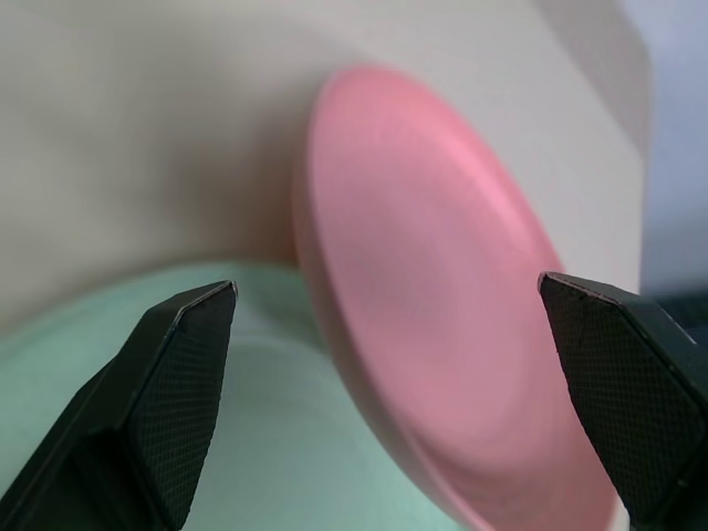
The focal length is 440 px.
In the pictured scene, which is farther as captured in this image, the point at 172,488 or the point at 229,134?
the point at 229,134

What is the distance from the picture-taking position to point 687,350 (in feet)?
0.210

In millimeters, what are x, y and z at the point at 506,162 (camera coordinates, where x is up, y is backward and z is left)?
(68, -284, -103)

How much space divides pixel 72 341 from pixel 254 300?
0.052m

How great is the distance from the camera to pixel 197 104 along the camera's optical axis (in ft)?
0.522

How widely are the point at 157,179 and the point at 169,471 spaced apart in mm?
104

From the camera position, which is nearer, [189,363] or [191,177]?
[189,363]

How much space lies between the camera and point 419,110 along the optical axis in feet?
0.737

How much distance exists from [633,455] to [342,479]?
0.340 ft

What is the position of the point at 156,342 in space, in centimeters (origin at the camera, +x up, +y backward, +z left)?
(-1.2, -6.7, 2.9)

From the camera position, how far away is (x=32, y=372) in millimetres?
107

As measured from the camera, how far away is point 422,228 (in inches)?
8.38

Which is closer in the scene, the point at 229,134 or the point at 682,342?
the point at 682,342

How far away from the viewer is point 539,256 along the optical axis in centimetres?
25.7

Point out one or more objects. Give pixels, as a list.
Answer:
- pink plate (443, 332)

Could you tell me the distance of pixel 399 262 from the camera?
0.195m

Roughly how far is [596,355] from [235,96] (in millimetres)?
151

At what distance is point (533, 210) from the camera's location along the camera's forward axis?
0.950 ft
